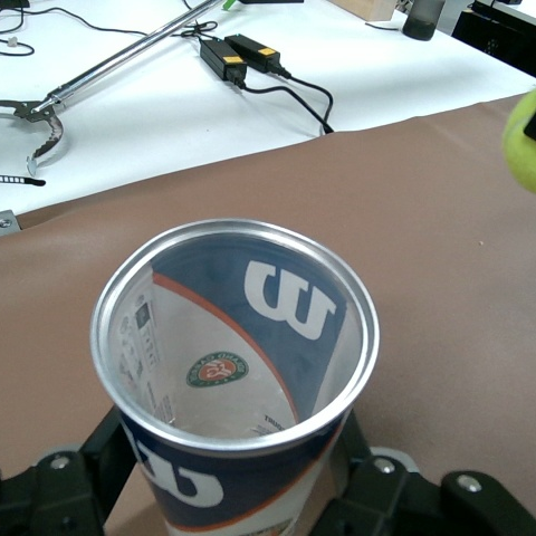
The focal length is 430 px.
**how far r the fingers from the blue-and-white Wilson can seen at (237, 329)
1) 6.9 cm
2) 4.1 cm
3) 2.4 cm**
2

